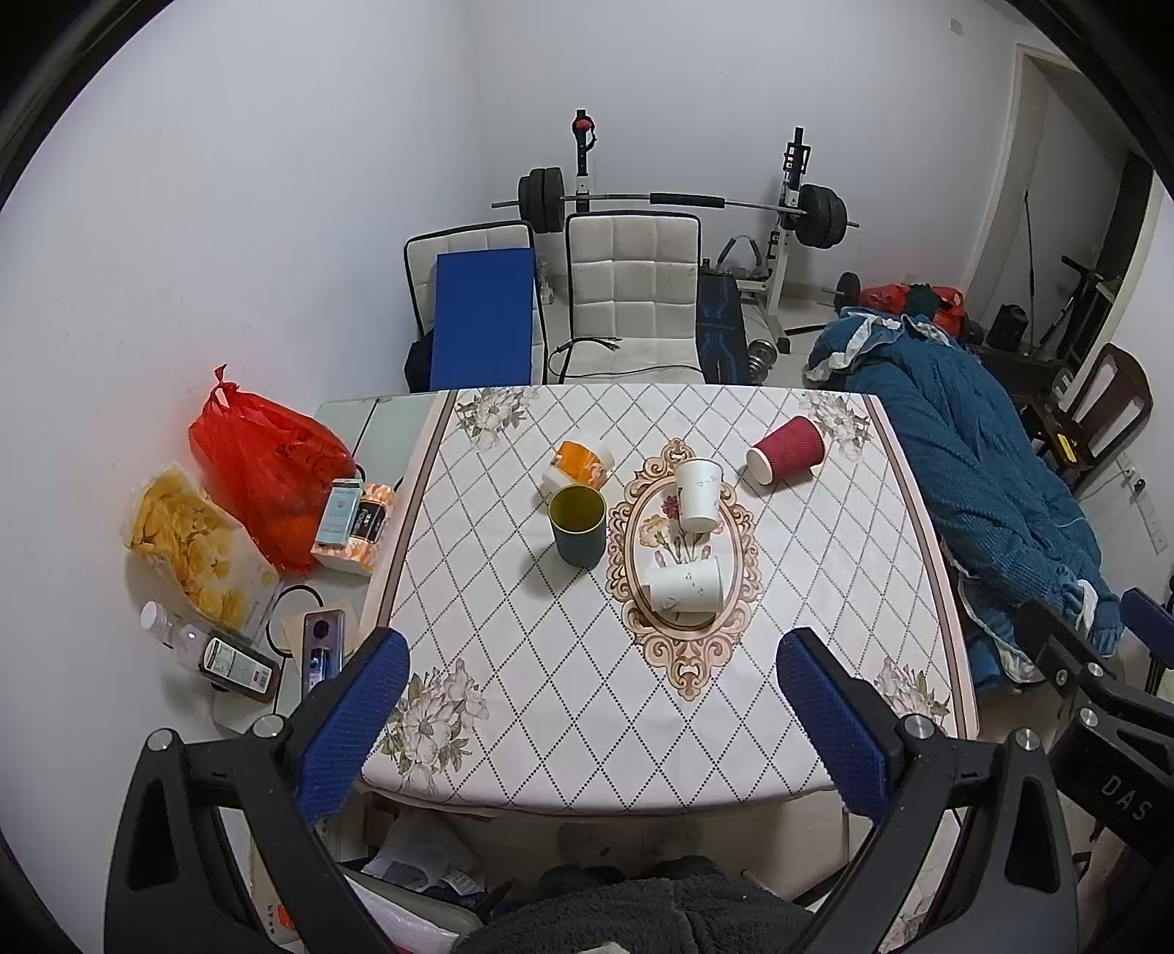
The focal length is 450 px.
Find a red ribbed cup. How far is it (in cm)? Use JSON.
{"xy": [792, 448], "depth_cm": 63.3}
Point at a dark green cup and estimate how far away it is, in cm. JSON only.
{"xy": [577, 508], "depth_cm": 57.6}
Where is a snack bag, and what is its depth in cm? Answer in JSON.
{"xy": [213, 541], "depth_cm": 46.0}
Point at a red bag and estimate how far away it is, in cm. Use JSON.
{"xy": [271, 465], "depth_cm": 55.3}
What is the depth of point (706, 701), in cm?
49.8
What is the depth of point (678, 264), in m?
1.213
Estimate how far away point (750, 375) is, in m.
1.748
